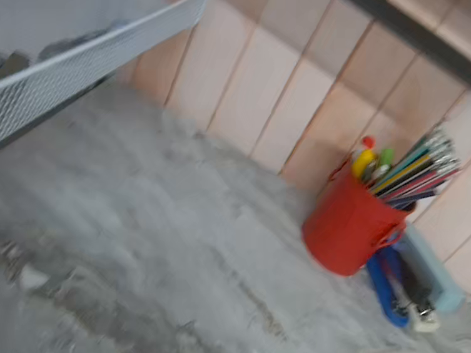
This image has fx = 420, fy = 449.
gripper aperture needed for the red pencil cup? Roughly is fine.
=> about 8 cm
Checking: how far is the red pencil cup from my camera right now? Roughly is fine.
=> about 45 cm
